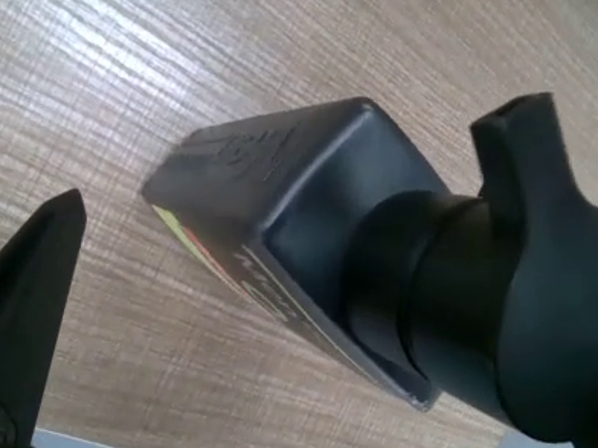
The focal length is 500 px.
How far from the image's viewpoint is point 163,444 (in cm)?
18.0

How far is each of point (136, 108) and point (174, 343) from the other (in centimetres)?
8.4

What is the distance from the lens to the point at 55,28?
145 mm

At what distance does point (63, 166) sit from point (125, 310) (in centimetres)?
5.3

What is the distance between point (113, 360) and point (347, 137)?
122 millimetres

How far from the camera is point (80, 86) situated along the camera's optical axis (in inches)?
5.95

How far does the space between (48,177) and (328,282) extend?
0.10m

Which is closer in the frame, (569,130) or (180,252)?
(180,252)

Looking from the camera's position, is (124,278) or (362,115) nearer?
(362,115)

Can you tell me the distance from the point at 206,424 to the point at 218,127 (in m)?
0.11

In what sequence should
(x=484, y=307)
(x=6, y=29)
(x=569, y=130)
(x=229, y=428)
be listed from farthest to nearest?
(x=569, y=130) → (x=229, y=428) → (x=6, y=29) → (x=484, y=307)

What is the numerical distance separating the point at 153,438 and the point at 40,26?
0.15 meters

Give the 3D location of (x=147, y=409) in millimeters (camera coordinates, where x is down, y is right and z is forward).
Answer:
(68, -55, 175)

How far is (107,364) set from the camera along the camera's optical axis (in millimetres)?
166

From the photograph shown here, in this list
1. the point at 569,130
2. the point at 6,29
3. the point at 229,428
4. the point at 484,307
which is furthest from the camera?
the point at 569,130

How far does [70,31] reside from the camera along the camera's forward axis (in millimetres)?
147

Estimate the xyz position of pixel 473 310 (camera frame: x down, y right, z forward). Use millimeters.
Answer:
(12, 24, 72)

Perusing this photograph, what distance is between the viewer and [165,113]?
0.17 metres

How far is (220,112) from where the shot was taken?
176mm

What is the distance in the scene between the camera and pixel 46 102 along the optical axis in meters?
0.15

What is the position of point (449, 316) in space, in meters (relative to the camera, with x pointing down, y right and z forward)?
(0.014, 0.022, 0.076)

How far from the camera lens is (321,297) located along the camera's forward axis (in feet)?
0.31
